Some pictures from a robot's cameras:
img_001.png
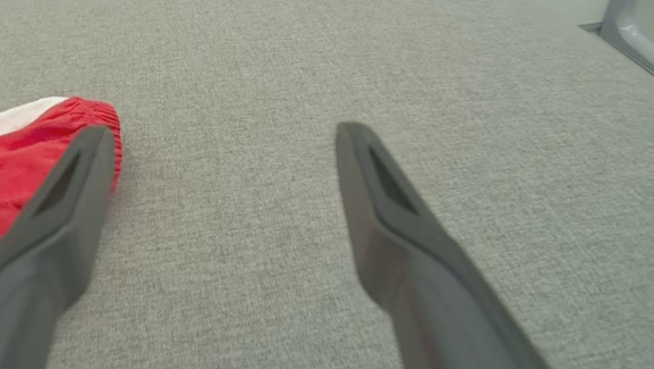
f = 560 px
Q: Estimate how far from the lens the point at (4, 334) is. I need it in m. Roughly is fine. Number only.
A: 0.07
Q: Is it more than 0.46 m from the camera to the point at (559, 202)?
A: no
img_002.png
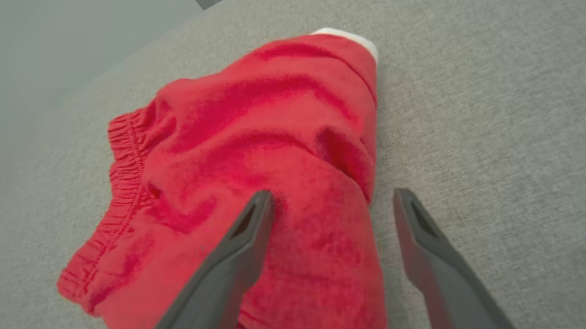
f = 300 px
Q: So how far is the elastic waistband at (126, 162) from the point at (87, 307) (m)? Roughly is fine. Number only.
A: 0.08
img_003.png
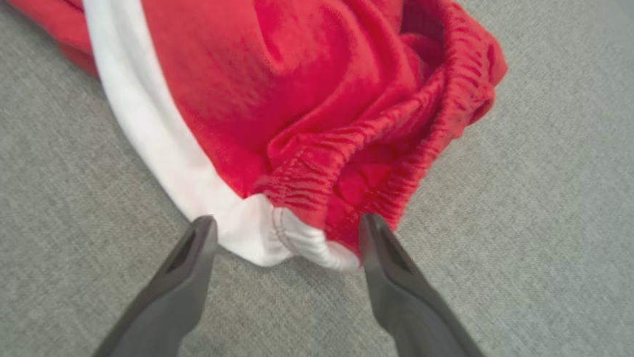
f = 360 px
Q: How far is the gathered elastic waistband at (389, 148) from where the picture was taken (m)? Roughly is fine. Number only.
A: 0.12
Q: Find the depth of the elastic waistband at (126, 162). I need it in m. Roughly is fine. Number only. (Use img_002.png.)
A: 0.18
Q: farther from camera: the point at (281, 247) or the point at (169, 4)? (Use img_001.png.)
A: point at (169, 4)
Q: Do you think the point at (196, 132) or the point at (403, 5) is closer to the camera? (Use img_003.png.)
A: point at (196, 132)
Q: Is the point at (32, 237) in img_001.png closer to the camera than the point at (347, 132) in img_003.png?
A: yes
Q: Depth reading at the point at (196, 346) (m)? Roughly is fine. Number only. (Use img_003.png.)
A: 0.11
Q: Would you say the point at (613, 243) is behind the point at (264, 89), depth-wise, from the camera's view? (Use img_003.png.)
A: yes
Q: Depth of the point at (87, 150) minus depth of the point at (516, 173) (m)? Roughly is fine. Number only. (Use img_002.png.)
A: 0.17
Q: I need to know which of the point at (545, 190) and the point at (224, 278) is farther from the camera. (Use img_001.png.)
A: point at (545, 190)
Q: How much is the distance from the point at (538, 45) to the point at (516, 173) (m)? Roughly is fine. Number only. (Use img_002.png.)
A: 0.07
